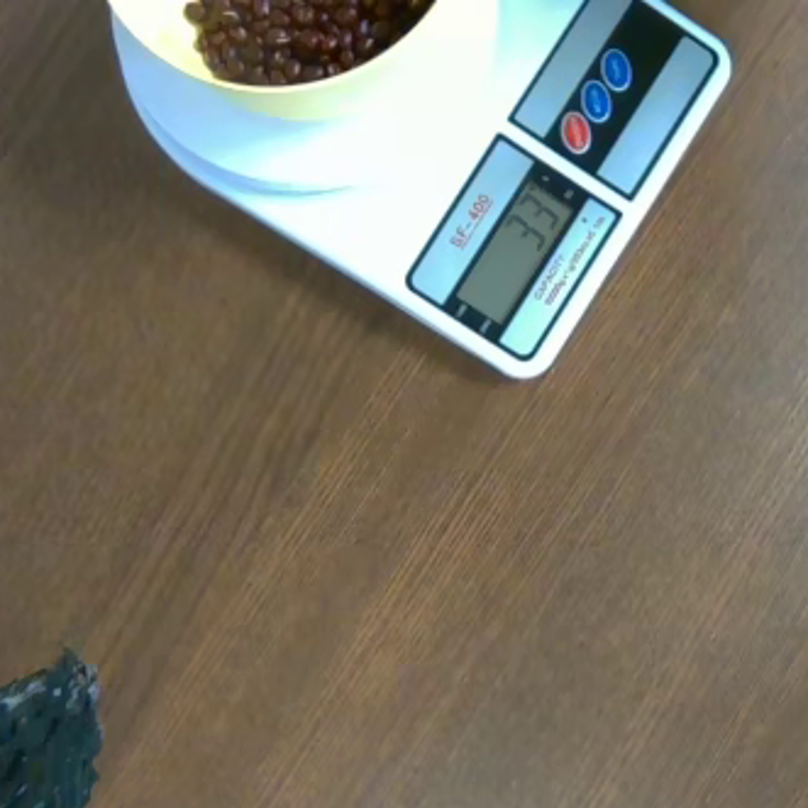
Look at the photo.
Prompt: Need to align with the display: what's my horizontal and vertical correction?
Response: right 0.023 meters; up 0.017 meters

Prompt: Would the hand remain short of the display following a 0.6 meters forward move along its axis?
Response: no

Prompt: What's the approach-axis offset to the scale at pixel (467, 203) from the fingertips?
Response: 0.232 meters

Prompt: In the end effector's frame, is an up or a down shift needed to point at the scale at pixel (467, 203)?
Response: up

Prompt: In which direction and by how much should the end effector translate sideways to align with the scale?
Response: left 0.003 meters

